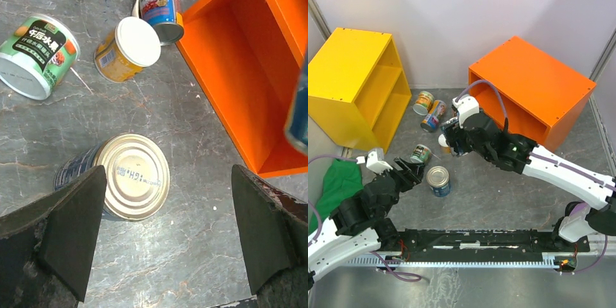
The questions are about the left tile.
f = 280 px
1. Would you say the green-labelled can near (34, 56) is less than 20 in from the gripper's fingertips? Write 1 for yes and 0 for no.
1
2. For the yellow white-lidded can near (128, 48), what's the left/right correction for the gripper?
Left by 50 mm
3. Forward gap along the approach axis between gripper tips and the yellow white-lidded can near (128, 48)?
224 mm
